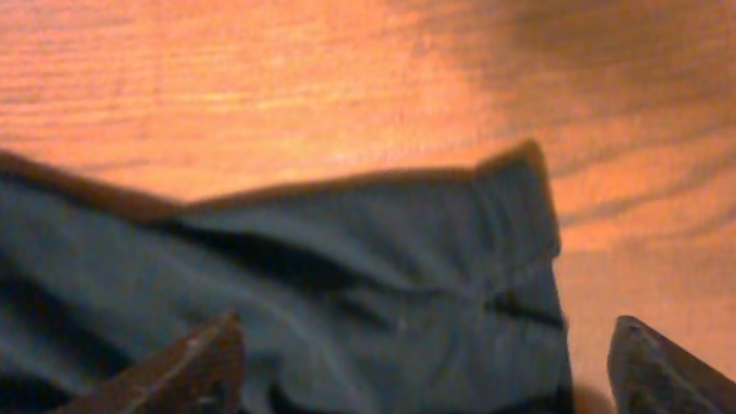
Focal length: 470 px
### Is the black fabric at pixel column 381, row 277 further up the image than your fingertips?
yes

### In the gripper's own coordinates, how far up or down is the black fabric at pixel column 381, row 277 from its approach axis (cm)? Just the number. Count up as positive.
-7.1

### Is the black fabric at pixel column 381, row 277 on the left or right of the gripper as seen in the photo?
left

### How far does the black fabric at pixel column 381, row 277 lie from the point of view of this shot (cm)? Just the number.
23.5

